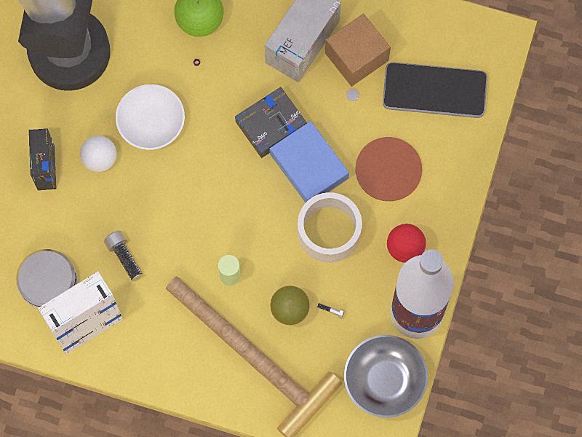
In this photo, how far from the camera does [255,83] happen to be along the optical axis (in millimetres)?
2738

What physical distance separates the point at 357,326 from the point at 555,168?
1123 mm

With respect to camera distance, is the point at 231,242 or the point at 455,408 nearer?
the point at 231,242

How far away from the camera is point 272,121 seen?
269.2 centimetres

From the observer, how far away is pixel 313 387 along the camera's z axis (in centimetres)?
261.0

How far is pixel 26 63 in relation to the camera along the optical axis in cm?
274.7

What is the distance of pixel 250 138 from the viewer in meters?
2.69

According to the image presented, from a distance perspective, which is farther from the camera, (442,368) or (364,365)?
(442,368)

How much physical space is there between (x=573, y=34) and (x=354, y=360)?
4.418ft

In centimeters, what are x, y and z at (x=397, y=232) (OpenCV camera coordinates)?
(15.3, 2.0, 262.1)

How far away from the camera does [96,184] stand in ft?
8.84

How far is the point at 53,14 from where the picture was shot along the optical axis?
2.52 m

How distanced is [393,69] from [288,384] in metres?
0.51

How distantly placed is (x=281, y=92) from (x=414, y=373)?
46.2 centimetres

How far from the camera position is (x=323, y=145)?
2.68m

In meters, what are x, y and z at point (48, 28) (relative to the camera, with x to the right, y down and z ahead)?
(-0.339, -0.266, 2.543)
